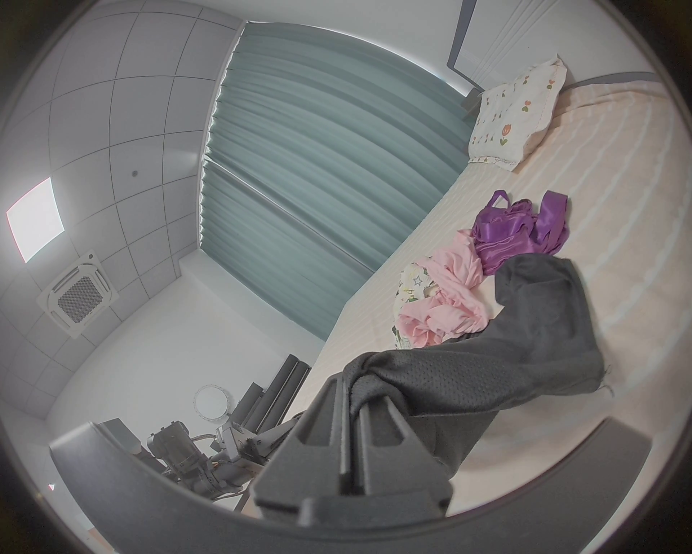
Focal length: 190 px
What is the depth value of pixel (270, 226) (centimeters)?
203.8 centimeters
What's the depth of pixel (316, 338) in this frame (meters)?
2.913 meters
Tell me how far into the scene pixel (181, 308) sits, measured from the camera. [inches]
92.9 inches
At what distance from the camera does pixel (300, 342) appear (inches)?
108.4 inches
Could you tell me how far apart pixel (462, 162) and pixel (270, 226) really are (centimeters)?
199.6 centimeters
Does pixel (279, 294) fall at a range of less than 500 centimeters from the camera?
Yep
